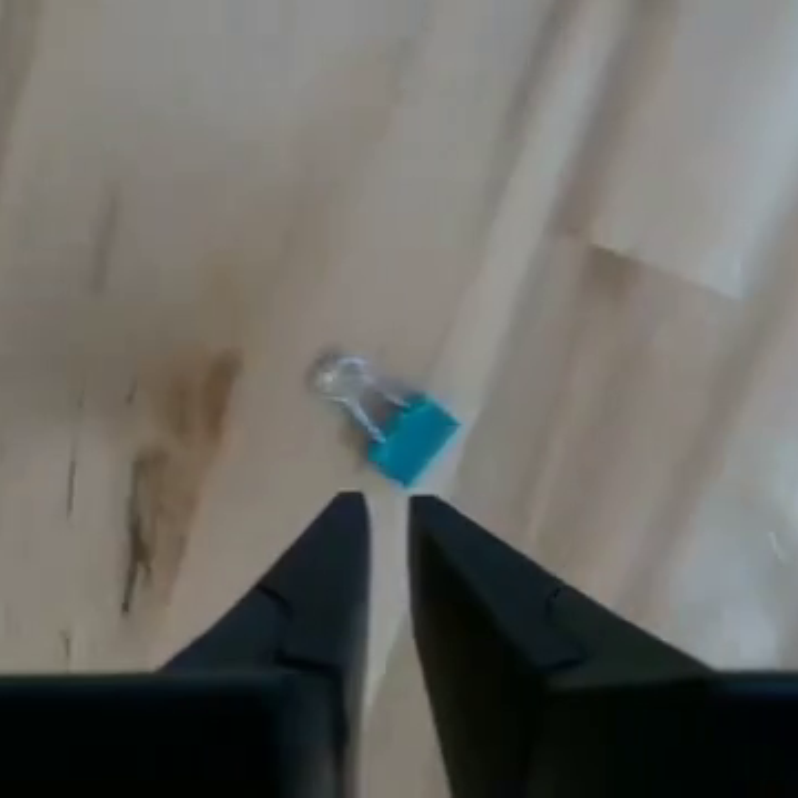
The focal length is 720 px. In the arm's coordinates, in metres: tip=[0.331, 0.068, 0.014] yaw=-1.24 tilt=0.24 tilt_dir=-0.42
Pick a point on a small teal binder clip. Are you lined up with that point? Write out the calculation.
Small teal binder clip: at (406, 422)
Going straight down, the gripper lands at: (364, 476)
Gap right in the picture ≈ 0.008 m
Gap up in the picture ≈ 0.010 m
Picture right, in the arm's axes = (cos(yaw), sin(yaw)) = (cos(-1.24), sin(-1.24)) = (0.325, -0.946)
Picture up, in the arm's axes = (-sin(yaw), cos(yaw)) = (0.946, 0.325)
Move = gap right * picture right + gap up * picture up = 0.008 * (0.325, -0.946) + 0.010 * (0.946, 0.325) = (0.012, -0.004) m
Goal = tip + move = (0.331, 0.068) + (0.012, -0.004) = (0.343, 0.064) m
Length of the move = sqrt(0.012^2 + (-0.004)^2) = 0.013 m
Lined up (within 0.02 m)? 0.013 < 0.02, so yes
